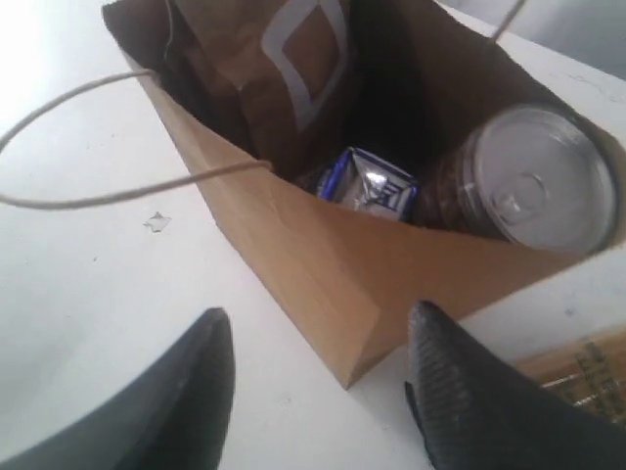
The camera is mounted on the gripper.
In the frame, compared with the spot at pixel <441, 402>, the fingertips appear higher.
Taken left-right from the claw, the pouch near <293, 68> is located 0.9 centimeters to the left.
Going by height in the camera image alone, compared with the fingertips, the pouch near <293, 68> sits higher.
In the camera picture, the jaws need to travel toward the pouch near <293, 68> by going up.
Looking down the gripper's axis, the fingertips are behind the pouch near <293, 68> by 16.0 centimeters.
